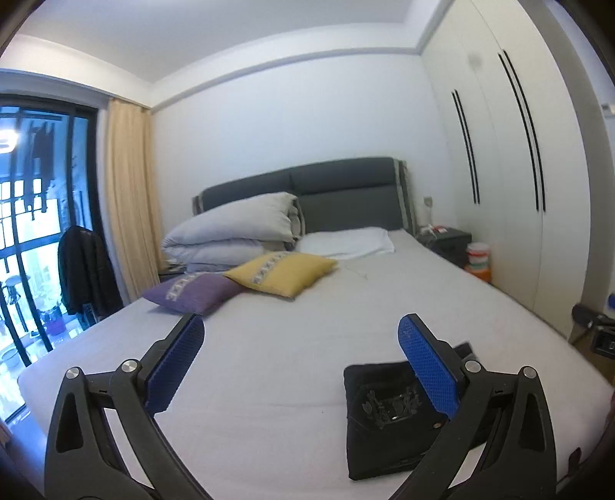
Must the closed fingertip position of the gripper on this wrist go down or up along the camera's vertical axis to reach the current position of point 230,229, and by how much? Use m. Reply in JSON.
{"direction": "up", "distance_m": 0.208}

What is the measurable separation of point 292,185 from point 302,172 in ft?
0.587

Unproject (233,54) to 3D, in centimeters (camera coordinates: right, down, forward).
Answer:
(-97.1, -283.3, 244.7)

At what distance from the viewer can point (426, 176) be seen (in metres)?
2.511

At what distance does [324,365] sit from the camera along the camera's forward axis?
60.0cm

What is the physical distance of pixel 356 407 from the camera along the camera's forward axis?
1.243ft

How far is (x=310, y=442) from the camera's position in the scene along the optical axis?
342 mm

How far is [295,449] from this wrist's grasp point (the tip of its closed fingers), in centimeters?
38.6

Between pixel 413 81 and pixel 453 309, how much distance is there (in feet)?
10.274

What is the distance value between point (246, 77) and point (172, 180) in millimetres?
1734

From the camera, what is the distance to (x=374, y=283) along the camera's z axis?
1.178m

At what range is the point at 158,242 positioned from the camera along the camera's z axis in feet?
8.726

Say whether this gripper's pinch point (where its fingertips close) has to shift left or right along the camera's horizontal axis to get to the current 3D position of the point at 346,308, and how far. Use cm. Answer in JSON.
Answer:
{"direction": "right", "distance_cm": 18.4}

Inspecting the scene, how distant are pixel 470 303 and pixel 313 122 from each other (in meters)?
2.570

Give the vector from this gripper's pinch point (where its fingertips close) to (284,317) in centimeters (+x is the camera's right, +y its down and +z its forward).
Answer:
(-6.9, 23.7, 82.4)

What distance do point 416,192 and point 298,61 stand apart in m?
2.333

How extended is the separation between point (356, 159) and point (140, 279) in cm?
272.2

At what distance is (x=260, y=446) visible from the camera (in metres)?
0.342

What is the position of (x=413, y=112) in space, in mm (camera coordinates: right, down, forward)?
(1423, -1775, 2421)

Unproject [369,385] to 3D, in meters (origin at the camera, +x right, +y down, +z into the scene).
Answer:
(0.145, 0.284, 0.438)

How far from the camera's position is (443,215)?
100.19 inches

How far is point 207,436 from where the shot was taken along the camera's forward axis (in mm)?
365
